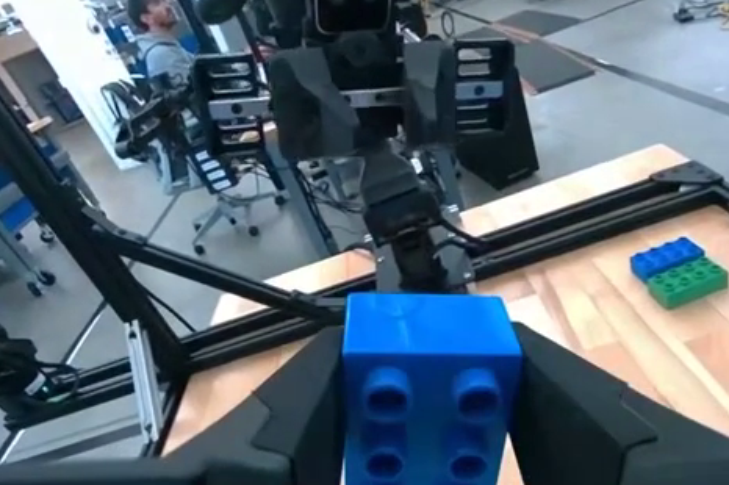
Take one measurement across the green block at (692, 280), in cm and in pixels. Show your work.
True span ≈ 6.7 cm
Edges: (653, 296), (721, 269)
Span in pixels = √((721 - 653)² + (296 - 269)²) = 73 px
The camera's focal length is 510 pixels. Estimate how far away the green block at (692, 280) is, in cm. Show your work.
Depth = focal length · true span / span in pixels = 510 · 6.7 / 73 = 46.8 cm
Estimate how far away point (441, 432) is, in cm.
9.5
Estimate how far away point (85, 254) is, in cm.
58.8
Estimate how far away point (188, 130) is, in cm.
193.4
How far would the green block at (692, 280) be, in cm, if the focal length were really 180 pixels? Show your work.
Depth = focal length · true span / span in pixels = 180 · 6.7 / 73 = 16.5 cm
